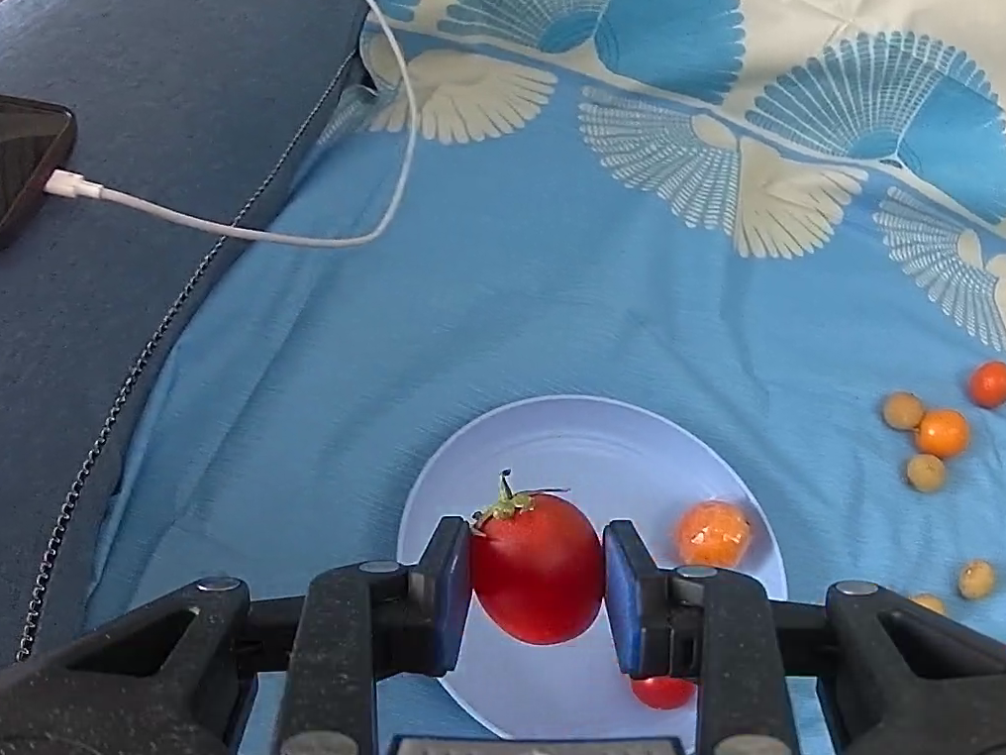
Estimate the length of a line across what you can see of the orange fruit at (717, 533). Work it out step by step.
True size ≈ 4.0 cm
Opposite edges: (673, 533), (754, 533)
Size in the image = 754 - 673 = 81 px
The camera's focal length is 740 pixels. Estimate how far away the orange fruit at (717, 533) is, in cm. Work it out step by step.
Distance = focal length * true size / size in the image = 740 * 4.0 / 81 = 36.5 cm
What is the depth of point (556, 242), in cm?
48.7
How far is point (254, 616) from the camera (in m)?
0.09
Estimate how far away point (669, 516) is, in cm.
37.4
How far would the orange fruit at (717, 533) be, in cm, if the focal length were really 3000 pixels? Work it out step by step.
Distance = focal length * true size / size in the image = 3000 * 4.0 / 81 = 148.1 cm
